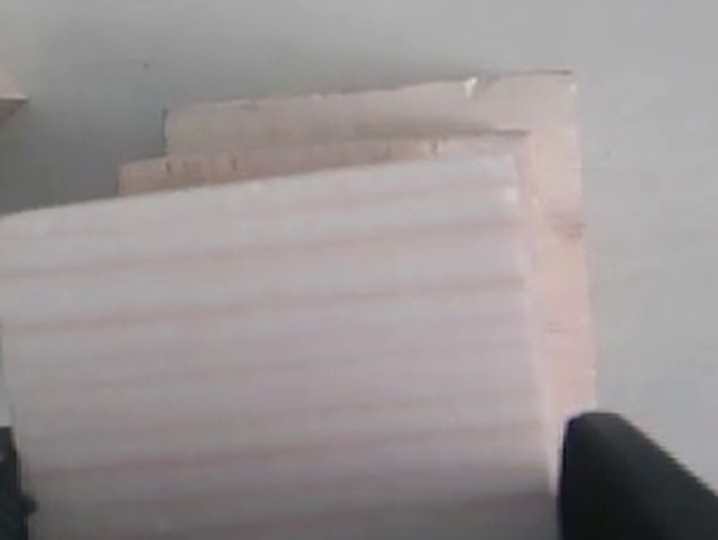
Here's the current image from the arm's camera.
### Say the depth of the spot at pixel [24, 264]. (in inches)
roughly 4.4 in

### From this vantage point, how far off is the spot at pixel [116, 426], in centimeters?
roughly 11.0 cm

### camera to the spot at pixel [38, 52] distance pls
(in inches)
roughly 12.1 in

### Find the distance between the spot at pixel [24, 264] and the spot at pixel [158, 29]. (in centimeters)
roughly 20.4 cm

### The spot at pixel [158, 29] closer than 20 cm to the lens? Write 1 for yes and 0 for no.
0

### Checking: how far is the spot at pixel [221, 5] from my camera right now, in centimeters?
roughly 30.0 cm

